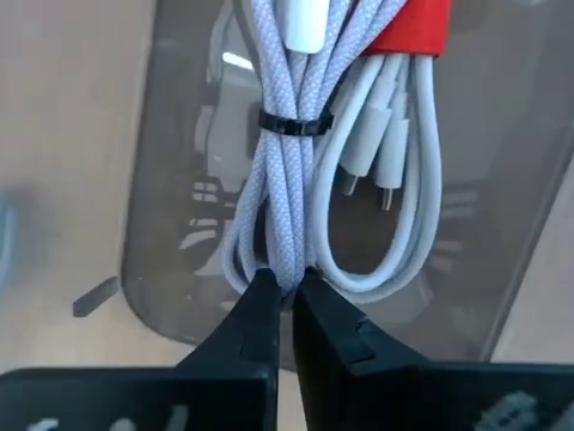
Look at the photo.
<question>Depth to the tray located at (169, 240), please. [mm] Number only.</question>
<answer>125</answer>
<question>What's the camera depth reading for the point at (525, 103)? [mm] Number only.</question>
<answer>113</answer>
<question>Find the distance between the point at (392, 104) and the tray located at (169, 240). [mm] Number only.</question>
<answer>79</answer>
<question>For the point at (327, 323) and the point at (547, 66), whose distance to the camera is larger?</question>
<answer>point at (547, 66)</answer>
